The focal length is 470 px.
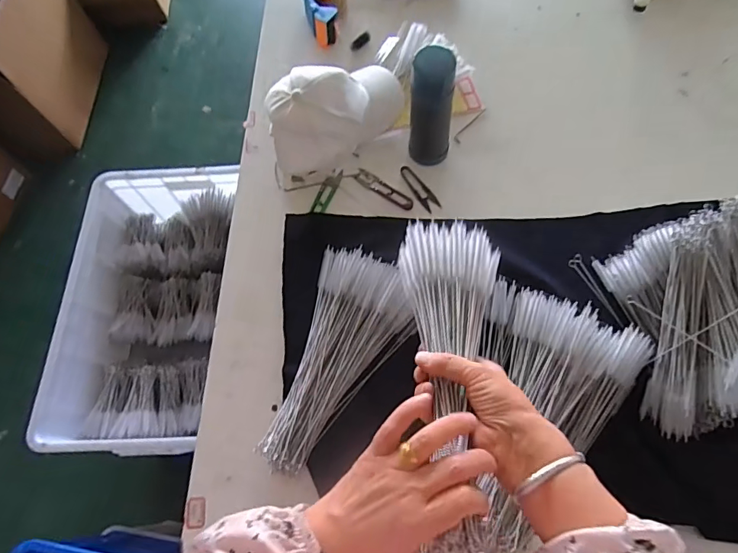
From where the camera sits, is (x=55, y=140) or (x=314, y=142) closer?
(x=314, y=142)

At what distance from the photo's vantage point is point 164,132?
1.80m

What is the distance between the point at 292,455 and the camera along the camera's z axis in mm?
619

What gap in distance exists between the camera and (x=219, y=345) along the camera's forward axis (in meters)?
0.71

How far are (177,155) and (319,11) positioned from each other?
42.94 inches

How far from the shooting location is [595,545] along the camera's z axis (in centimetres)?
30.1

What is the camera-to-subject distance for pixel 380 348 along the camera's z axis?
663mm

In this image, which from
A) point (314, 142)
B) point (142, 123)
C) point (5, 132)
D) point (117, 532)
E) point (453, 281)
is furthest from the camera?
point (142, 123)

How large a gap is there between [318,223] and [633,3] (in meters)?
0.77

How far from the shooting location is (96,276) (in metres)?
1.05

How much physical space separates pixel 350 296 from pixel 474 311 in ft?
0.89

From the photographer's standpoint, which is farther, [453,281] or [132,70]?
[132,70]

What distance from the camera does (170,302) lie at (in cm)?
110.7

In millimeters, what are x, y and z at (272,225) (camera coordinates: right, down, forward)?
(-158, -85, 780)

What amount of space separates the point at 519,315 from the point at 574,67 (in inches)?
21.70

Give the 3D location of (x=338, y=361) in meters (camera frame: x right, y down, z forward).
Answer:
(-0.042, 0.119, 0.655)

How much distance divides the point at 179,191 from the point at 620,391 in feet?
3.29

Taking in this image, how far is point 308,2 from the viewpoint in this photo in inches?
35.33

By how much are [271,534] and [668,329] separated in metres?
0.55

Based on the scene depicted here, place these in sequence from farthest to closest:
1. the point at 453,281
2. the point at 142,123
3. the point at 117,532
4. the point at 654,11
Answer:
the point at 142,123 > the point at 117,532 > the point at 654,11 > the point at 453,281

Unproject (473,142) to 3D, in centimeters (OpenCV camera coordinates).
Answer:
(18.8, -24.1, 83.5)

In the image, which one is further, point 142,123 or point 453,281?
point 142,123

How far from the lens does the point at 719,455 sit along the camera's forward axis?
55.8 cm
